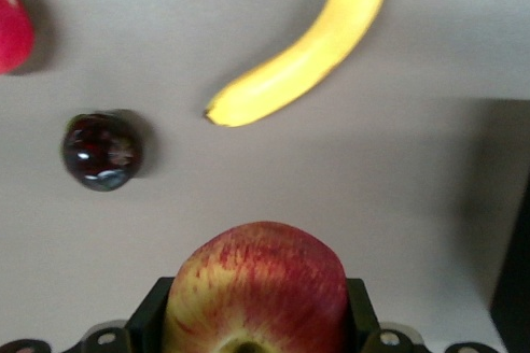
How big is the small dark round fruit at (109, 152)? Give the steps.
Physical size ≈ 5.7 cm
Edge pixels: (63, 152), (142, 152)
Size in the image = 142 − 63 = 79 px
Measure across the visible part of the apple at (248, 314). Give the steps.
Physical size ≈ 5.7 cm
Edge pixels: (166, 314), (347, 314)
Size in the image = 347 − 166 = 181 px
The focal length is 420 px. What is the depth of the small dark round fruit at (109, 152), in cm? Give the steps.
Depth = focal length × physical size ÷ size in the image = 420 × 5.7 ÷ 79 = 30.3 cm
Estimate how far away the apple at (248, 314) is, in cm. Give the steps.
Depth = focal length × physical size ÷ size in the image = 420 × 5.7 ÷ 181 = 13.2 cm
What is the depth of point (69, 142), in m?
0.311
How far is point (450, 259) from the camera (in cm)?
39.2
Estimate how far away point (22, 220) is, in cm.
38.8
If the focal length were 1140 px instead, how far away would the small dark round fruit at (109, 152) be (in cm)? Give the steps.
Depth = focal length × physical size ÷ size in the image = 1140 × 5.7 ÷ 79 = 82.3 cm
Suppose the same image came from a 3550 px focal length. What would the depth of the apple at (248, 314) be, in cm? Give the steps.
Depth = focal length × physical size ÷ size in the image = 3550 × 5.7 ÷ 181 = 111.8 cm
